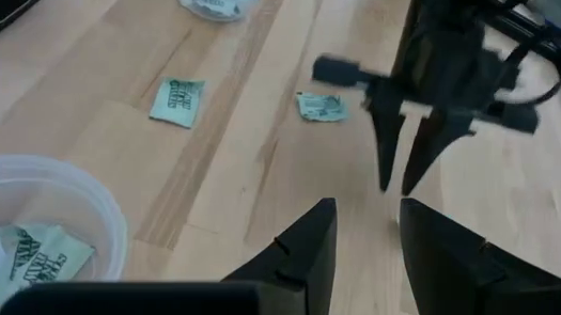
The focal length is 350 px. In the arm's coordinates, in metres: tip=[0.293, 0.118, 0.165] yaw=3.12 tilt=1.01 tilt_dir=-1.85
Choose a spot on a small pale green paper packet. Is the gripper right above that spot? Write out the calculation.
Small pale green paper packet: at (177, 97)
Where the gripper would land: (253, 309)
Error right in the image ≈ -0.091 m
Error up in the image ≈ 0.164 m
Image right, in the arm's axes = (cos(yaw), sin(yaw)) = (cos(3.12), sin(3.12)) = (-1.000, 0.022)
Image up, in the arm's axes = (-sin(yaw), cos(yaw)) = (-0.022, -1.000)
Move = error right × image right + error up × image up = -0.091 × (-1.000, 0.022) + 0.164 × (-0.022, -1.000) = (0.087, -0.166) m
Goal = tip + move = (0.293, 0.118) + (0.087, -0.166) = (0.380, -0.048) m
Length of the move = √(0.087² + (-0.166)²) = 0.187 m
Lined up (within 0.02 m)? 0.187 ≥ 0.02, so no
